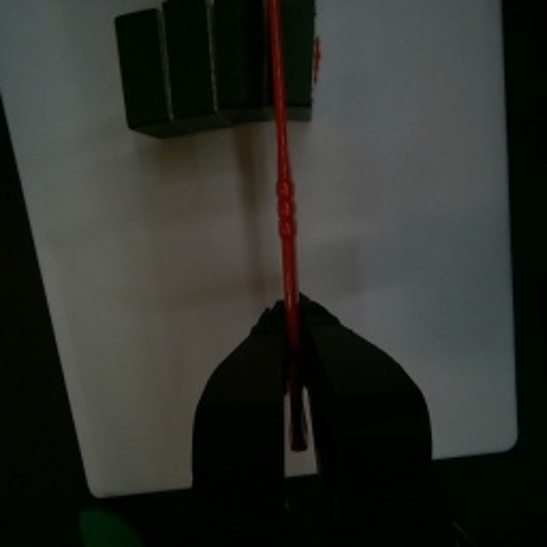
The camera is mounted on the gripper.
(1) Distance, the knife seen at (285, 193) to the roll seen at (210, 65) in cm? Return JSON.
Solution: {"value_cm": 4.9}
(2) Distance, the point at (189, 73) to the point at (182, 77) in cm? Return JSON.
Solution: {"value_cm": 0.3}
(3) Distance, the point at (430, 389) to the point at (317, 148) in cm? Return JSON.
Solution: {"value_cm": 11.0}
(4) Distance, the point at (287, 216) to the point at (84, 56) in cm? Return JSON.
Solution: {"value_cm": 13.0}
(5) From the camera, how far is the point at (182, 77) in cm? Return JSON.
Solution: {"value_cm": 12.5}
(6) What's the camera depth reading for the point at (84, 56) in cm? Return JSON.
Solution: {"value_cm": 16.3}
